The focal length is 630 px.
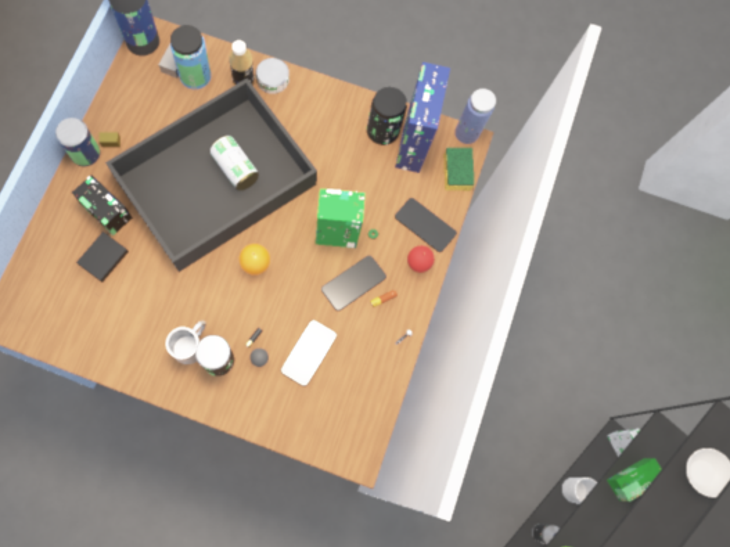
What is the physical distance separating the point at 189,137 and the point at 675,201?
79.85 inches

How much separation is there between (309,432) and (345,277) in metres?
0.37

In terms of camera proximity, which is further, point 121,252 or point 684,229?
point 684,229

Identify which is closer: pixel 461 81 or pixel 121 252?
pixel 121 252

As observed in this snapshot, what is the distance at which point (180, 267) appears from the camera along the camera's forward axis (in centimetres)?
145.0

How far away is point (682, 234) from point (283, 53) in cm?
179.8

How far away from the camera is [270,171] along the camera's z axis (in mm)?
1567

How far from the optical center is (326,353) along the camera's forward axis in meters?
1.44

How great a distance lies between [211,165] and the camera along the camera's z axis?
1555 mm

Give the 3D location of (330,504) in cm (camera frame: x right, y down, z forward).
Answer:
(-12.3, 82.7, 219.6)

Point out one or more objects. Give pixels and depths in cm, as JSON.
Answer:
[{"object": "can", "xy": [234, 162], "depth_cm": 149.2}, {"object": "bottle", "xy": [241, 64], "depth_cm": 153.5}, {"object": "box", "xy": [340, 218], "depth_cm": 137.3}, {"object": "phone", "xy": [353, 283], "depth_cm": 149.5}]

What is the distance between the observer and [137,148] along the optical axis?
147.7 centimetres

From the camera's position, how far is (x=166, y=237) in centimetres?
148.6

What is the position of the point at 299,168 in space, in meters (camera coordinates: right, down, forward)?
(-0.163, -0.260, 1.576)

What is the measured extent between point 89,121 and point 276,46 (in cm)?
135.9

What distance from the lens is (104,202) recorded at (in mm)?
1426

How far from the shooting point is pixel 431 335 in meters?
1.85
